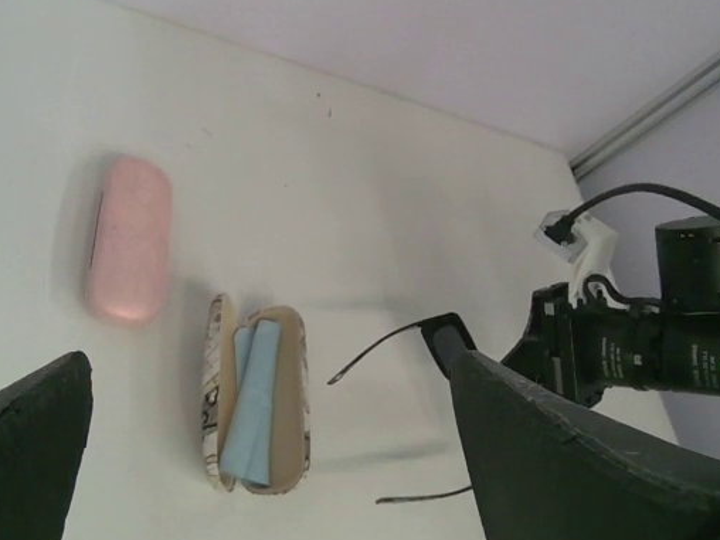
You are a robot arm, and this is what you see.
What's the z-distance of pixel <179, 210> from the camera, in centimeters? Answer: 56.2
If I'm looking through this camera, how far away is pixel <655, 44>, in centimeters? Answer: 87.3
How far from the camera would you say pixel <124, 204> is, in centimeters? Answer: 48.7
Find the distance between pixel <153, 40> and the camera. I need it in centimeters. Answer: 65.0
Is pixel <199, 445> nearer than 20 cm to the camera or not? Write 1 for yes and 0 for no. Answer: 0
